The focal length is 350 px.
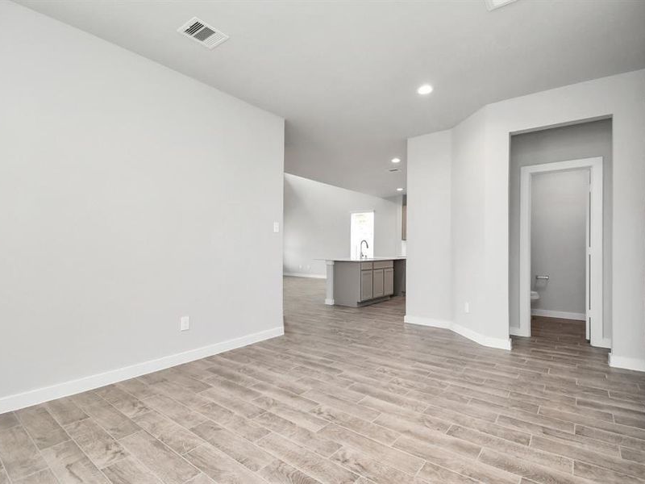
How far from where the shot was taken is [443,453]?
6.29 feet

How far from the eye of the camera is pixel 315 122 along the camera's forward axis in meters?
4.67

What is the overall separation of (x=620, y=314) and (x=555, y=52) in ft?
8.21

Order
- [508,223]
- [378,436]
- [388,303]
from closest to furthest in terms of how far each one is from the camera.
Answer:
[378,436] < [508,223] < [388,303]

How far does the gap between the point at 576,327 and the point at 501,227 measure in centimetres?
249

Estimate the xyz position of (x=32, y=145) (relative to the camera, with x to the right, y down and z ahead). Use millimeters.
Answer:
(-2070, -688, 2454)

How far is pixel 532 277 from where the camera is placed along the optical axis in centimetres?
616

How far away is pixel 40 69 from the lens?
2498mm

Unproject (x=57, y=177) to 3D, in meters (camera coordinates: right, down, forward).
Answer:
(-1.98, -0.48, 2.57)

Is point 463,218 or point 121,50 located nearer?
point 121,50

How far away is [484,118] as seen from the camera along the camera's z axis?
4.20 m

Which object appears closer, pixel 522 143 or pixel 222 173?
pixel 222 173

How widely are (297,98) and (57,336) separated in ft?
10.4

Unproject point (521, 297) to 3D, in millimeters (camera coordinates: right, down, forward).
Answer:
(2536, 706, 4567)

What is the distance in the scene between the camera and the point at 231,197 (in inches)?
153

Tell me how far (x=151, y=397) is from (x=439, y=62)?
3669 millimetres

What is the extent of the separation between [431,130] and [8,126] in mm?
4663

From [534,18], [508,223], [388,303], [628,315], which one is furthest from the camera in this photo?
[388,303]

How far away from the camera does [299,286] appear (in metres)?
10.3

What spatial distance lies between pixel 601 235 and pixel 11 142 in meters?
5.61

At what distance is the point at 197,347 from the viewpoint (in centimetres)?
350

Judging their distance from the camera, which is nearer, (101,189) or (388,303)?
(101,189)

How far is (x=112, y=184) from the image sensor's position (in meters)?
2.88
